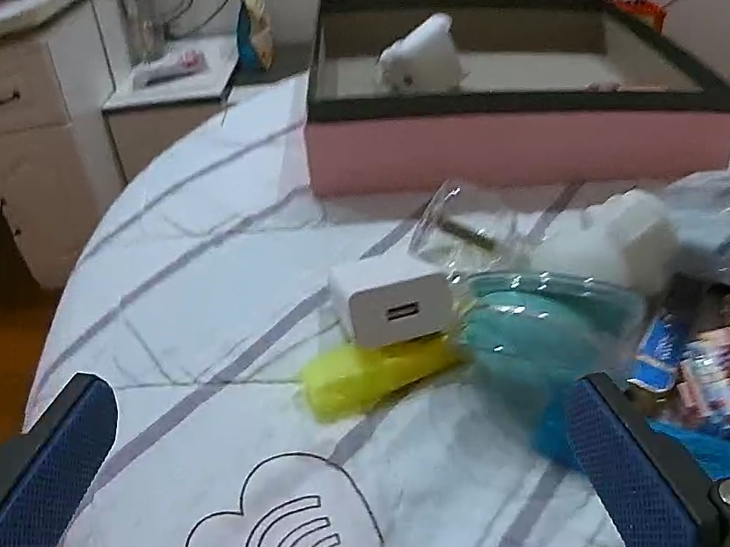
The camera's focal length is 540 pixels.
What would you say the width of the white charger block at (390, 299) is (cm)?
4.3 centimeters
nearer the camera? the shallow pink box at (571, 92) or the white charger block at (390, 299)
The white charger block
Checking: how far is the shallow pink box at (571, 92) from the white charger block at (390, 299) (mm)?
162 millimeters
